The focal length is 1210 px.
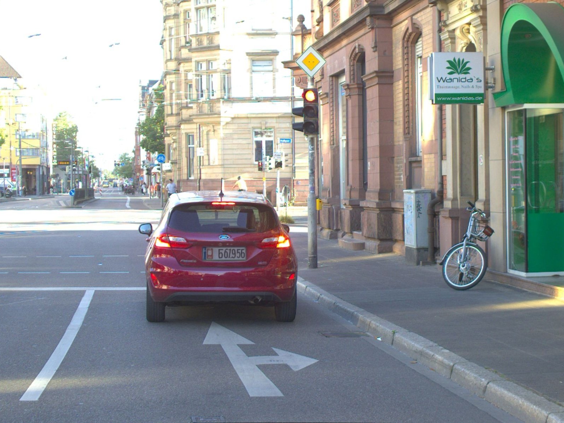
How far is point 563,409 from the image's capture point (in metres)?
7.80

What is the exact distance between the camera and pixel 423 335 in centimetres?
1157

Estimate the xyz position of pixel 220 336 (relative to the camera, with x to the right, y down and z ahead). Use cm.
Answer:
(-63, 127, 1234)

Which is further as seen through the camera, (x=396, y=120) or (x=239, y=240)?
(x=396, y=120)

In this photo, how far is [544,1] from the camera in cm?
1522

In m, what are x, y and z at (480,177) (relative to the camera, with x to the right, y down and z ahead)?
(3.14, -0.54, 19.13)

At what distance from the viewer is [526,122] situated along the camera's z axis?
16.5 metres

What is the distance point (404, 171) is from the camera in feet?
77.3

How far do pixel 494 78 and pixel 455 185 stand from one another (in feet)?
11.4

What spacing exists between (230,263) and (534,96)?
16.6 feet

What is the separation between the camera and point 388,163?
23627 mm

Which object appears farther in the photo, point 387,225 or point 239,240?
point 387,225

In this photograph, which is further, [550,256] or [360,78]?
[360,78]

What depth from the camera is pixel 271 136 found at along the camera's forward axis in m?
71.9

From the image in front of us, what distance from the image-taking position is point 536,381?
891cm

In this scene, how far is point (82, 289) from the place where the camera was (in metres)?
17.4

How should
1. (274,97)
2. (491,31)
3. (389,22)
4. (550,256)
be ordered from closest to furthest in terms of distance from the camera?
(550,256) → (491,31) → (389,22) → (274,97)

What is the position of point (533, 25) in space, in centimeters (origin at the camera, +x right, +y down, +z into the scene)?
(312, -228, 1496)

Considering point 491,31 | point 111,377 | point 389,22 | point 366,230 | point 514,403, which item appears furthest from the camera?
point 366,230

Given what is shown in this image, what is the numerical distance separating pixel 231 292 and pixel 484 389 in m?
4.45

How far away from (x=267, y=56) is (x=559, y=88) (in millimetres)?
56511

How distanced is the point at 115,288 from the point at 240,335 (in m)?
5.37

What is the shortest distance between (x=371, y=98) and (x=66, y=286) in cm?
1044
